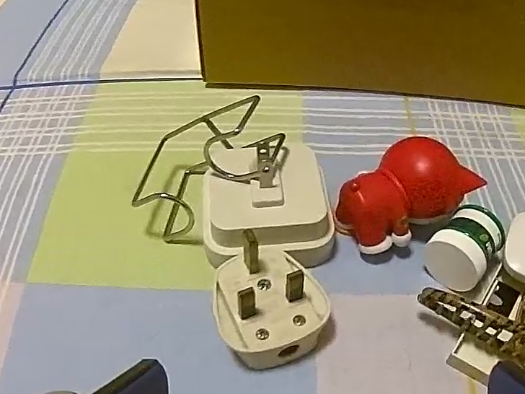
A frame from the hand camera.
Query: If crop_x is updated from the red toy near (417, 181)'s center x to the white adapter near (269, 309)'s center x, does the crop move toward the right or left?
(A) right
(B) left
Result: B
Query: Which half of the photo, right or left, would you crop off to get rid of the red toy near (417, 181)?
(A) left
(B) right
Result: B
